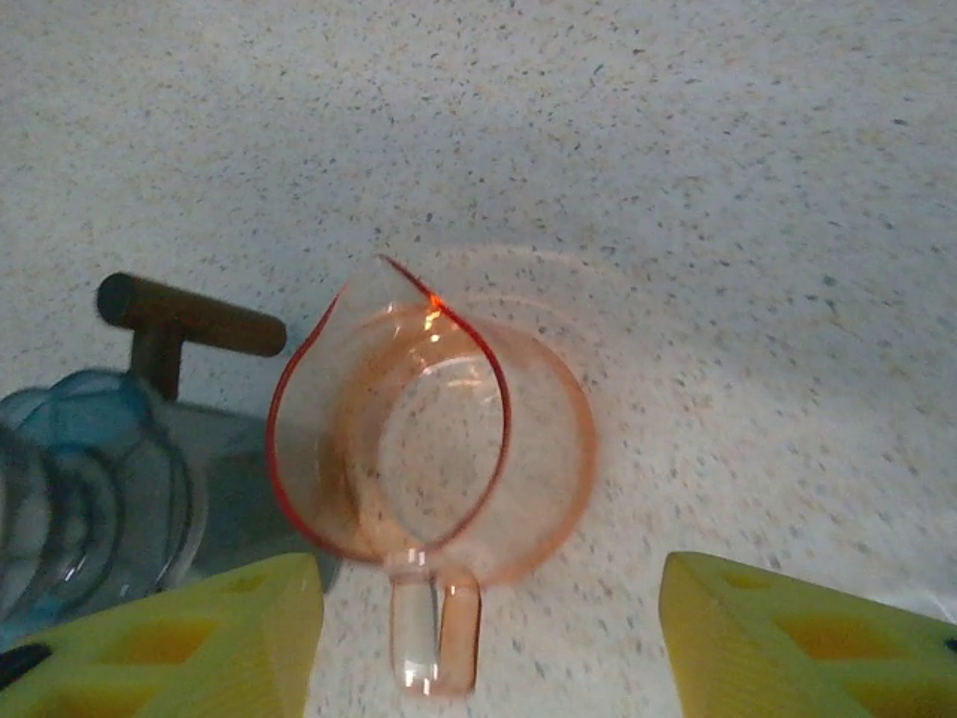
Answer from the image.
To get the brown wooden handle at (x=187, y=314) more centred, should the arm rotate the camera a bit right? no
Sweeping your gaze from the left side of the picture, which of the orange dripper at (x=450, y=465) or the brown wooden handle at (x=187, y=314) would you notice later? the orange dripper
